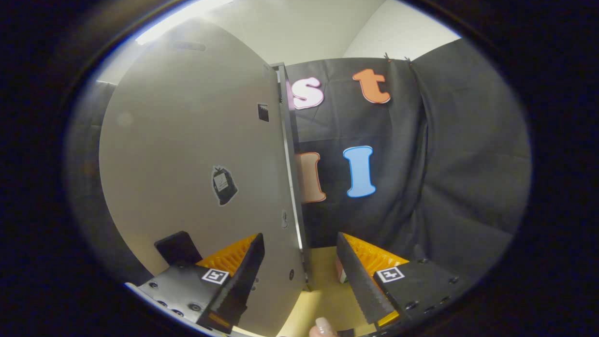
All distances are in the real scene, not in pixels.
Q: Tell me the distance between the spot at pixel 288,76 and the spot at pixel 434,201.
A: 1.348 metres
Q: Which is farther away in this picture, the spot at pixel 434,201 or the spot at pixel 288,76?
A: the spot at pixel 288,76
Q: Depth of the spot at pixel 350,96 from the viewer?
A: 0.866 metres
